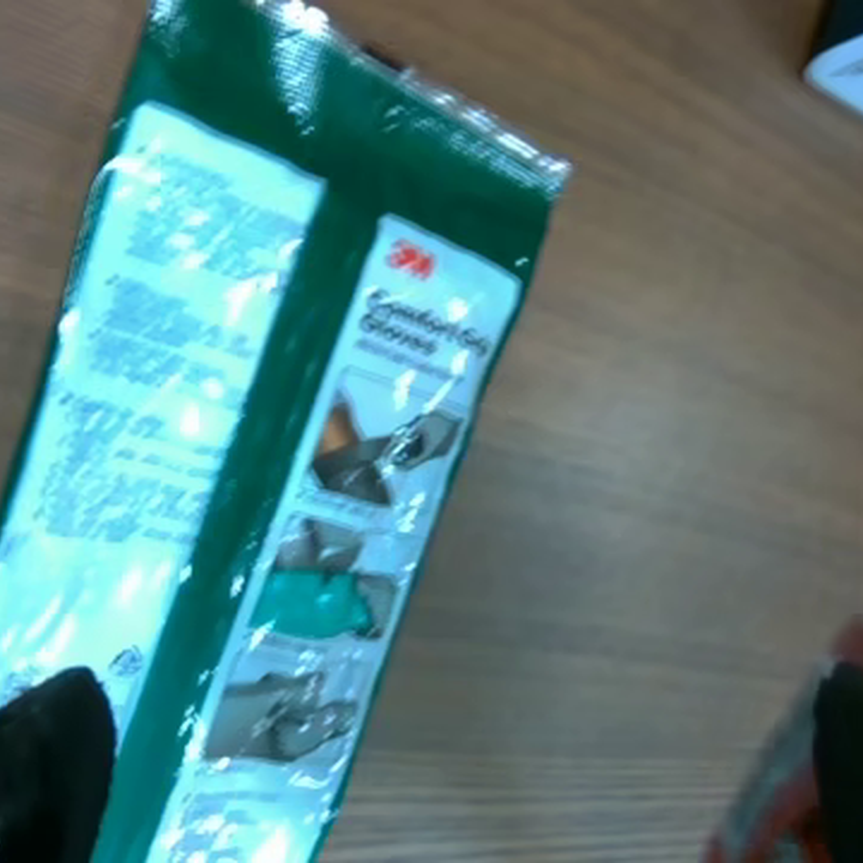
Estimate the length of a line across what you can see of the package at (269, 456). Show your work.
Physical size ~ 12.7 cm
Opposite edges: (46, 376), (436, 516)
Size in pixels = sqrt((436 - 46)**2 + (516 - 376)**2) = 414 px
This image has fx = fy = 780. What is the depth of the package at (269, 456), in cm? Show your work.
Depth = focal length * physical size / size in pixels = 780 * 12.7 / 414 = 23.9 cm
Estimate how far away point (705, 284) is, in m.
0.319
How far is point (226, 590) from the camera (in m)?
0.236
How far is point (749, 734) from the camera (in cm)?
40.0
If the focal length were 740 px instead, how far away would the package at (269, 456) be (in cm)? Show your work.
Depth = focal length * physical size / size in pixels = 740 * 12.7 / 414 = 22.7 cm
